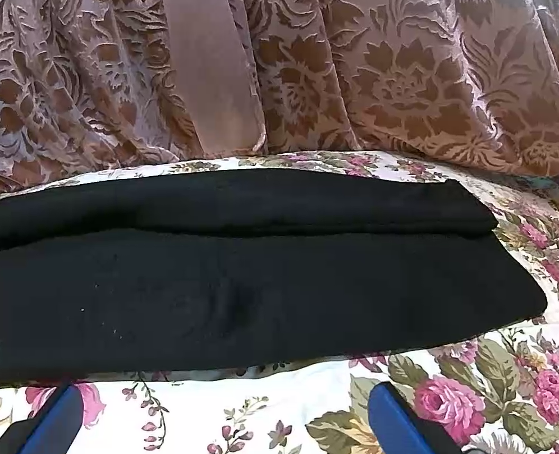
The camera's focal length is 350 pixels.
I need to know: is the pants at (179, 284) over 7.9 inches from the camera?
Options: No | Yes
Yes
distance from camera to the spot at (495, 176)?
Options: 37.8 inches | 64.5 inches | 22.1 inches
22.1 inches
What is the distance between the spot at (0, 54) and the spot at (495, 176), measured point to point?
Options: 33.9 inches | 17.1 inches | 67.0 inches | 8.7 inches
33.9 inches
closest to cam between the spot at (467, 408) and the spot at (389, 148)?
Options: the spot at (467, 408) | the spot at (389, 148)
the spot at (467, 408)
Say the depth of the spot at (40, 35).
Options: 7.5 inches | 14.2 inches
14.2 inches
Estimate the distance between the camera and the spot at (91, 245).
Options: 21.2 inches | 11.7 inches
11.7 inches
